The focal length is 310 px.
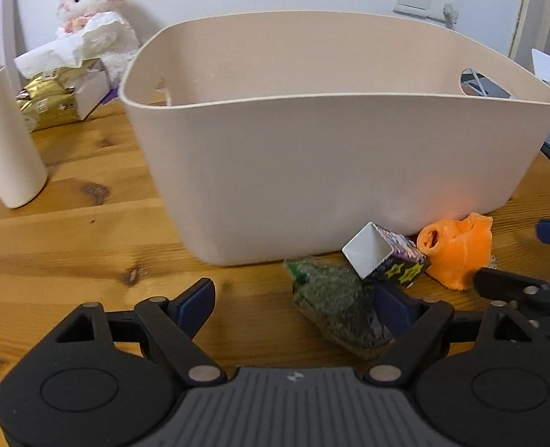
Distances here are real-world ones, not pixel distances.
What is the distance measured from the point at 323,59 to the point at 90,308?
0.983 ft

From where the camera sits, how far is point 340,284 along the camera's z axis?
155 mm

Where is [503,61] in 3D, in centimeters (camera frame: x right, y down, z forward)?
(21.0, -14.9, 19.5)

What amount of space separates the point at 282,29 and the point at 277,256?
0.217 m

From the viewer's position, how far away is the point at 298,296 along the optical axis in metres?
0.159

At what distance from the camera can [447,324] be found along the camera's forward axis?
0.264 ft

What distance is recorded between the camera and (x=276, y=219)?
0.519 ft

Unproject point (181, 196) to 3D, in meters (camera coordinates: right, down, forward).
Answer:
(-0.045, -0.012, 0.141)

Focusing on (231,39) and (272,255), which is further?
(231,39)

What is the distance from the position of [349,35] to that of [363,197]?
0.215m

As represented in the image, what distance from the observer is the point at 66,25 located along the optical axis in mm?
338

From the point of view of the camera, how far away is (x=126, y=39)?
1.363ft

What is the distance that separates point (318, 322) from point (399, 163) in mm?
90

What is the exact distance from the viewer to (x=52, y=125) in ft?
1.152

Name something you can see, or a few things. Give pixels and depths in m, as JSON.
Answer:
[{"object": "green packet", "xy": [336, 304], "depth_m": 0.150}]

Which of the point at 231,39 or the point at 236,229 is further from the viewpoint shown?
the point at 231,39

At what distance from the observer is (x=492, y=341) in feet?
0.207

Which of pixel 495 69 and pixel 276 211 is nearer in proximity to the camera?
pixel 276 211
